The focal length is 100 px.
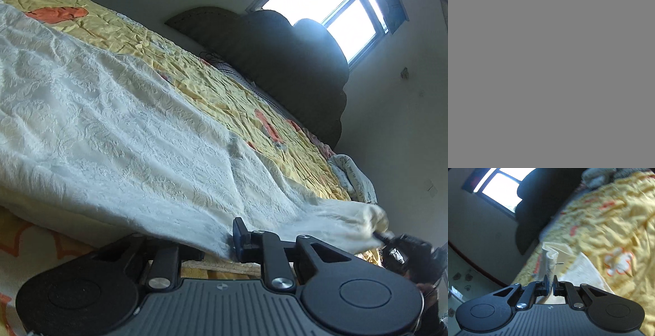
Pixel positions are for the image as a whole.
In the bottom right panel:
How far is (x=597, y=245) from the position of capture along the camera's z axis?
0.752 feet

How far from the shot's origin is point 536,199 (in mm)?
1322

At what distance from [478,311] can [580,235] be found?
33.6 cm

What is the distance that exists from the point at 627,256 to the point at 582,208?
0.402 m

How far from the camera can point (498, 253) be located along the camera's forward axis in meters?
1.543

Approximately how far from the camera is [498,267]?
1.610m

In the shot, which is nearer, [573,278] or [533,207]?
[573,278]

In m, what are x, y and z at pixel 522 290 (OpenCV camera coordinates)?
(-0.025, 0.034, 0.083)

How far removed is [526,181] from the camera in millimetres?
1195

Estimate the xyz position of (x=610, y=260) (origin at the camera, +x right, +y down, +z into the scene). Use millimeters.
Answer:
(123, 14, 172)

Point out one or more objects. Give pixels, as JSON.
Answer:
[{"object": "towel", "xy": [550, 261]}]

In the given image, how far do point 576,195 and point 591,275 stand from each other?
1213mm

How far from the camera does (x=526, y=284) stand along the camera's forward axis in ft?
1.728

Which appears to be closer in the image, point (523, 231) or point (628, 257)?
point (628, 257)

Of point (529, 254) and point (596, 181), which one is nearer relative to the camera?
point (596, 181)

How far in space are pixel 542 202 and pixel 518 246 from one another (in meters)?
0.789

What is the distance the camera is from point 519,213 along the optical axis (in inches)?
53.47

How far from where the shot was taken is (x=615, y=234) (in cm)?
18.9
